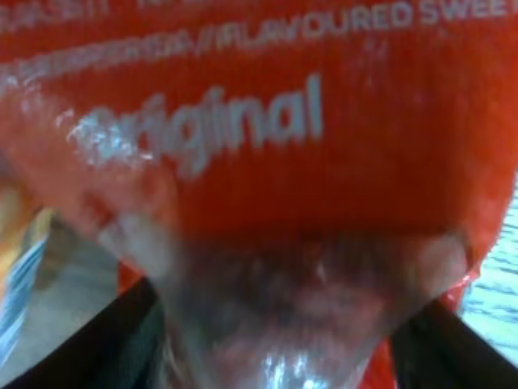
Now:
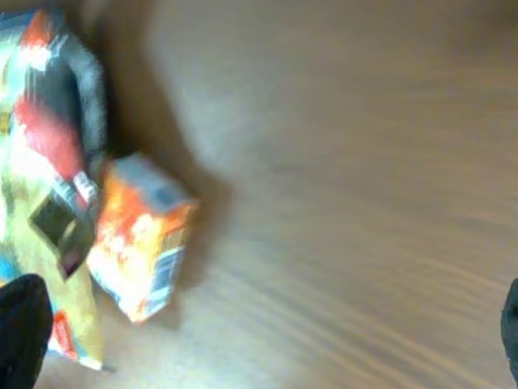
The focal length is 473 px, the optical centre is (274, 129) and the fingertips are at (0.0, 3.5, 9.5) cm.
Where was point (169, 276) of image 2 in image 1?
[28, 290]
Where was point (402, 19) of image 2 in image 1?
out of view
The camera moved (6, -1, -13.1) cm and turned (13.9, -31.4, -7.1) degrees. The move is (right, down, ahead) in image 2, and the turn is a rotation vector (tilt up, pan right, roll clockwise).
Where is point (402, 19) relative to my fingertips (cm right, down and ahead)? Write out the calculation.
Match in image 1: out of view, so can't triangulate
Estimated depth ≈ 15.5 cm
Right of the camera = (x - centre x) * depth / focal length = (402 - 274) * 15.5 / 473 = 4.2 cm
Down from the camera = (y - centre y) * depth / focal length = (19 - 129) * 15.5 / 473 = -3.6 cm
Offset = (right, down, depth) - fingertips = (4.2, -3.6, 15.5) - (0.0, 3.5, 9.5) = (4.2, -7.1, 6.0) cm
Is that point where the fingertips would close? no
